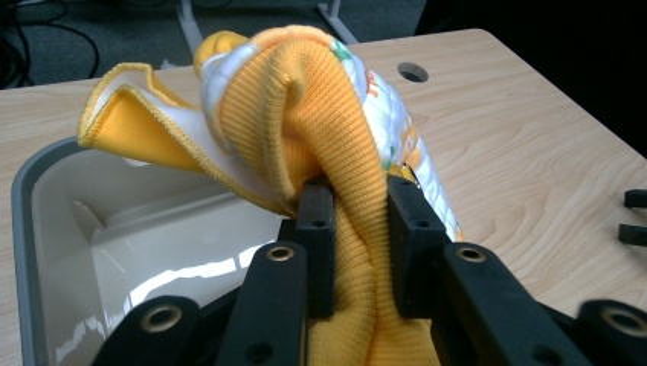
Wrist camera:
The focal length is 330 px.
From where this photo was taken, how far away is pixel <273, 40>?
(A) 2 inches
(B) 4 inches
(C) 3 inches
B
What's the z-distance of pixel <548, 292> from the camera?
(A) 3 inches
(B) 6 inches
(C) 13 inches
C
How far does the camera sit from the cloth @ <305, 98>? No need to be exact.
3 inches
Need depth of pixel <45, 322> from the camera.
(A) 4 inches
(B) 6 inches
B
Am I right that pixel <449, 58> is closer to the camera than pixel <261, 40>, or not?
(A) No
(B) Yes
A
